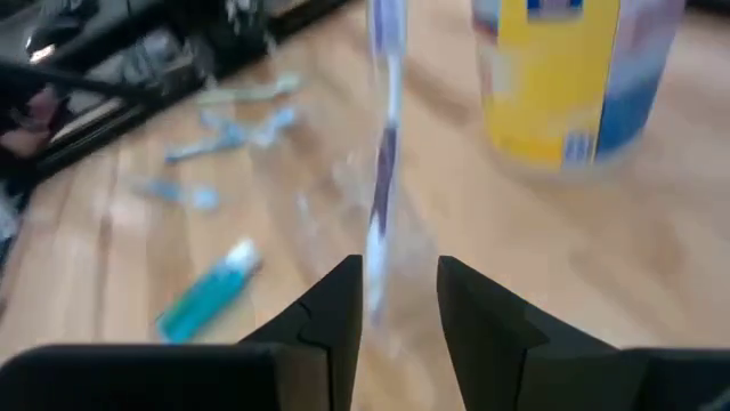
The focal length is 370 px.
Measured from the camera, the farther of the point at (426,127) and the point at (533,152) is the point at (426,127).
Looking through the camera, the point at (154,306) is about 31.3 centimetres away.
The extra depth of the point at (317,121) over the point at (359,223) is 11.2 centimetres.
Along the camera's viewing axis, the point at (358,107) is 40.0 centimetres out.
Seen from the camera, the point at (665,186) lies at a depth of 23.3 centimetres.
